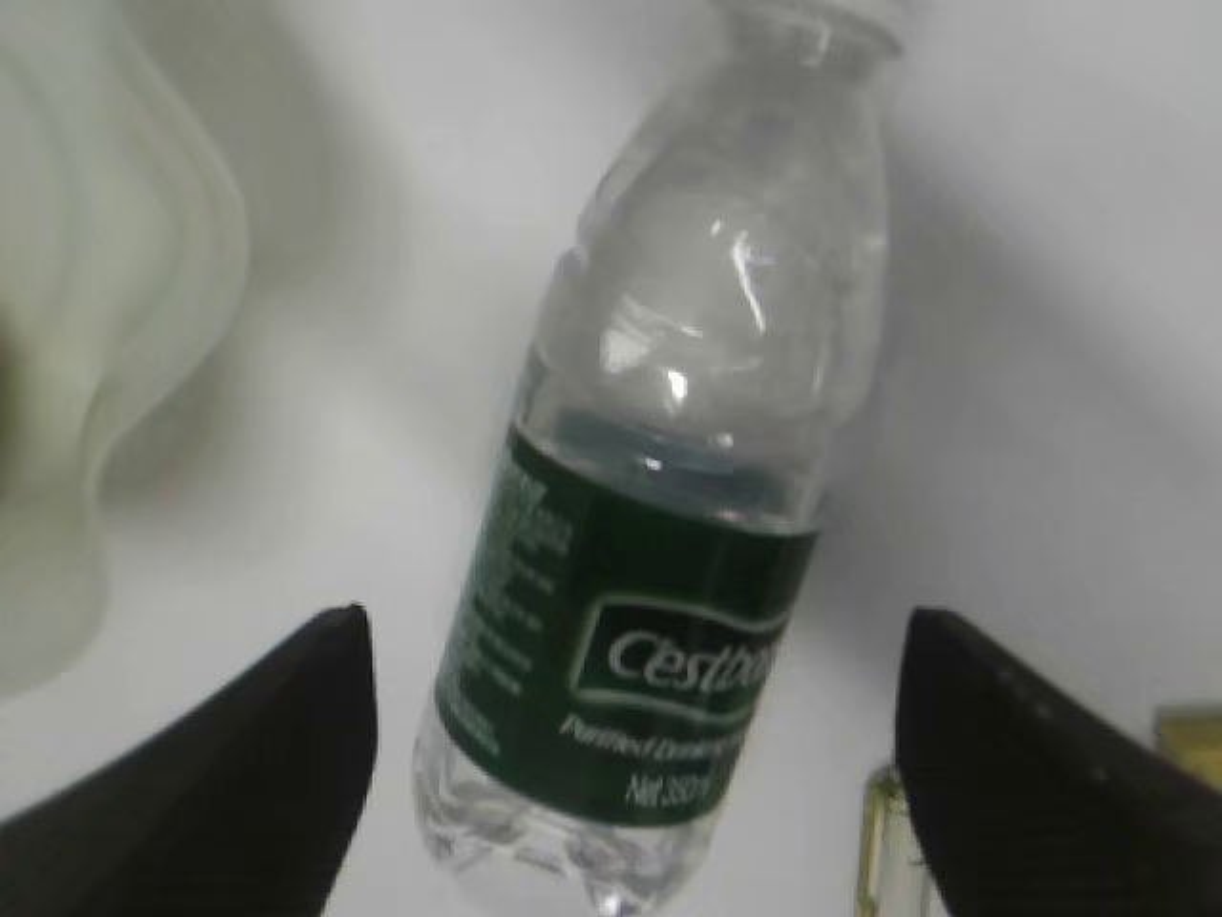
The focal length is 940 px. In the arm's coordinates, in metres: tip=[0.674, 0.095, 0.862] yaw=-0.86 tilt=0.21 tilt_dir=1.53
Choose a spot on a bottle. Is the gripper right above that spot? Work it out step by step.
Bottle: at (701, 362)
Going straight down, the gripper lands at: (650, 597)
Offset right in the image ≈ 0.004 m
Offset up in the image ≈ 0.031 m
Image right, in the arm's axes = (cos(yaw), sin(yaw)) = (cos(-0.86), sin(-0.86)) = (0.652, -0.758)
Image up, in the arm's axes = (-sin(yaw), cos(yaw)) = (0.758, 0.652)
Move = offset right × image right + offset up × image up = 0.004 × (0.652, -0.758) + 0.031 × (0.758, 0.652) = (0.026, 0.017) m
Goal = tip + move = (0.674, 0.095) + (0.026, 0.017) = (0.700, 0.112) m
Length of the move = √(0.026² + 0.017²) = 0.031 m
Lined up (within 0.02 m)? 0.031 ≥ 0.02, so no
